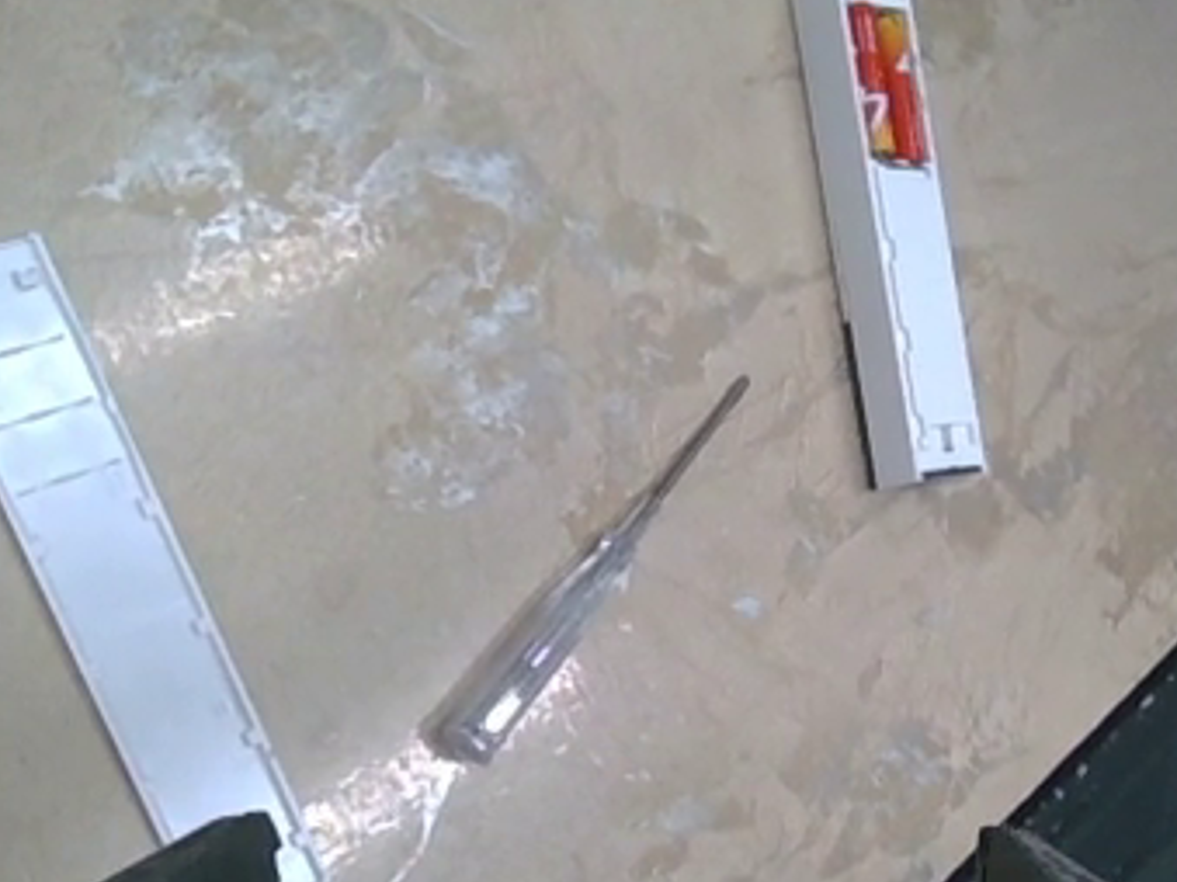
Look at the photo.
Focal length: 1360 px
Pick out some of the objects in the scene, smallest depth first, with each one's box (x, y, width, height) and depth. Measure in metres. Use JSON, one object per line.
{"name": "clear screwdriver", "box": [424, 375, 326, 389], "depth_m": 0.329}
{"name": "red battery", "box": [847, 3, 49, 157], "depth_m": 0.386}
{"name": "red battery", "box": [875, 10, 52, 157], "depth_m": 0.393}

